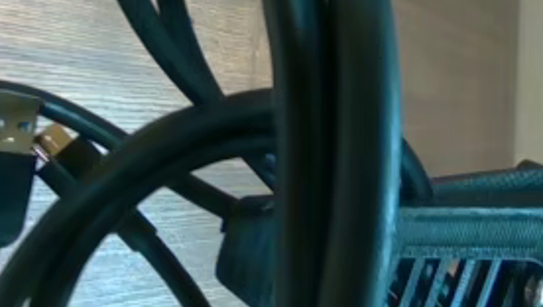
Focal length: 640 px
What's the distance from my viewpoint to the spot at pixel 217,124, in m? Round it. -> ~0.10 meters.
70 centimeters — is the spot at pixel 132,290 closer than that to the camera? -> Yes.
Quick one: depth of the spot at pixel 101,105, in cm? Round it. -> ~32 centimeters.
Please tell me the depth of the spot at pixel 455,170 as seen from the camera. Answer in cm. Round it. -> ~63 centimeters.
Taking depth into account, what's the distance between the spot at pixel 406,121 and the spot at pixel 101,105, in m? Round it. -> ~0.31 meters.
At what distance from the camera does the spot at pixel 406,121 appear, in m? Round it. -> ~0.55 meters.
